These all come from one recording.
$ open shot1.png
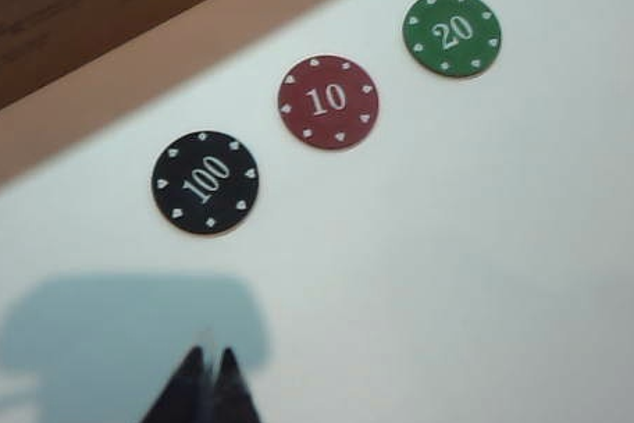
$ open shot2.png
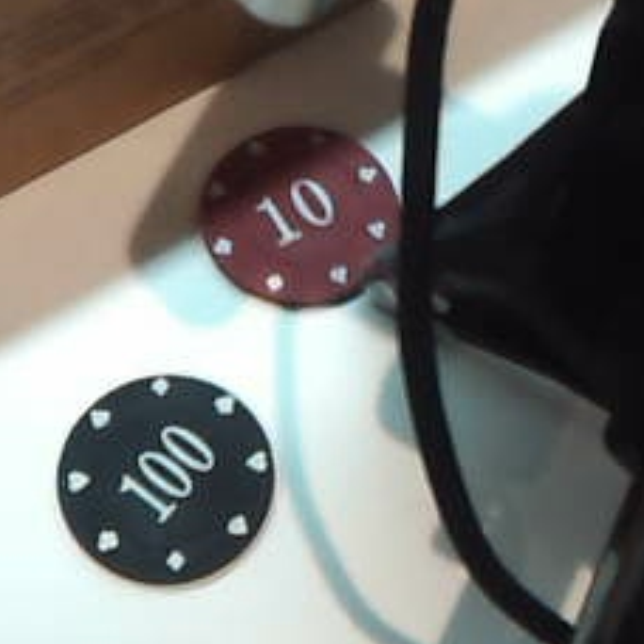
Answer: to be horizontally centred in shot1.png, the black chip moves right.
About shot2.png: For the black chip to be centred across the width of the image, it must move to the right.
